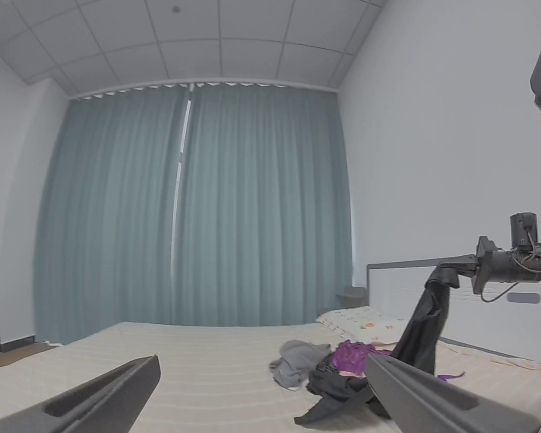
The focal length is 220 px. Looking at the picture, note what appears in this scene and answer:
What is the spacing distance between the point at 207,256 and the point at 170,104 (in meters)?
1.717

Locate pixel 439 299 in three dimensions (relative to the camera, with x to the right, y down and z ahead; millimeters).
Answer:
(309, 139, 328)

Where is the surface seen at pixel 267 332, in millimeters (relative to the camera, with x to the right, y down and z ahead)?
(-19, 749, 1324)

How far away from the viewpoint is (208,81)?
2.346m

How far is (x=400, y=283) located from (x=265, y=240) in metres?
1.155

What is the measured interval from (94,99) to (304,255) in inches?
120.80

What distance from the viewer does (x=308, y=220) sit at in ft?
6.891

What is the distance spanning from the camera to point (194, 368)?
0.733 metres

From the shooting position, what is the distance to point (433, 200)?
1.138 m

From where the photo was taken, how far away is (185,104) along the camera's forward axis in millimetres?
2248

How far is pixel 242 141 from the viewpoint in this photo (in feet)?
7.245

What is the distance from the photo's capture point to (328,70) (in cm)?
224.2

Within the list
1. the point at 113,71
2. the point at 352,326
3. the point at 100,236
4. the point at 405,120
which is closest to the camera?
the point at 352,326

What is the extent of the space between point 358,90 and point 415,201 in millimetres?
1354

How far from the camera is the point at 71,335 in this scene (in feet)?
4.882

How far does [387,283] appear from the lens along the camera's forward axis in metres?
1.465

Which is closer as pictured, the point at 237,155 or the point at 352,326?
the point at 352,326

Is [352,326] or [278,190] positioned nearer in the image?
[352,326]

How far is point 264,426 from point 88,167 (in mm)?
2655

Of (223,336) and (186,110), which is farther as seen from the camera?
(186,110)

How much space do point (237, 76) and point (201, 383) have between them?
275.6 centimetres

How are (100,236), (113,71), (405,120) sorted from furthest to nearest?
(113,71)
(100,236)
(405,120)

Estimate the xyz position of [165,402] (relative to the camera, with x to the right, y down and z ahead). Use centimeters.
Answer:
(-31.0, 53.3, 47.2)
